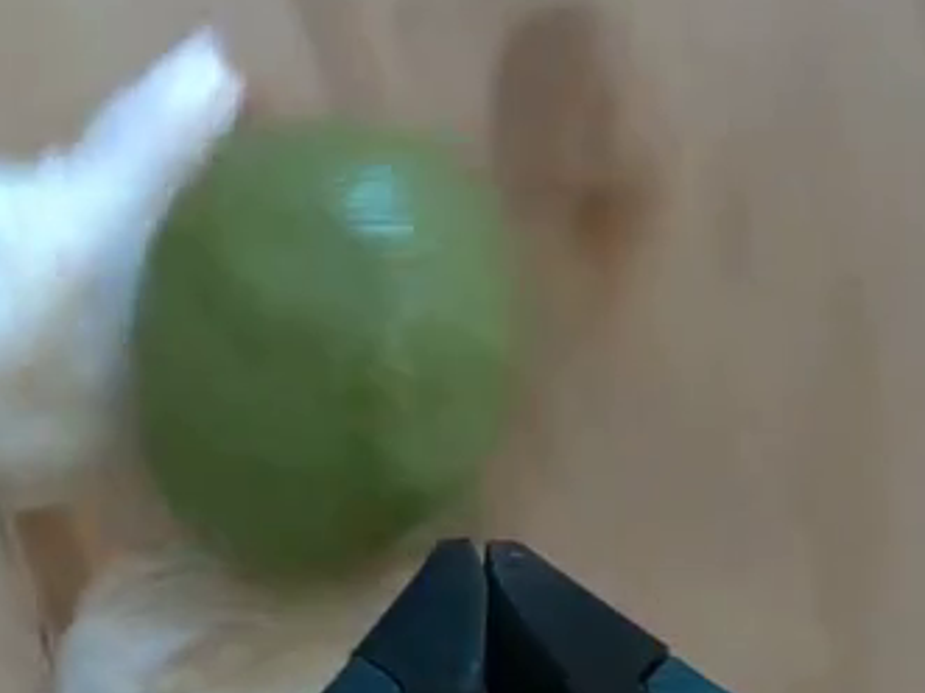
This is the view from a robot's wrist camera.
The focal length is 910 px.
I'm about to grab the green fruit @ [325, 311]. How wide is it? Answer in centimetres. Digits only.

4.9

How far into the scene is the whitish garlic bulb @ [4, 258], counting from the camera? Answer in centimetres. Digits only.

12.6

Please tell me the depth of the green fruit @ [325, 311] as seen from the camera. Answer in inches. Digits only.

4.3

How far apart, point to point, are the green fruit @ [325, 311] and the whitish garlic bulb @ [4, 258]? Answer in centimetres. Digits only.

5.0

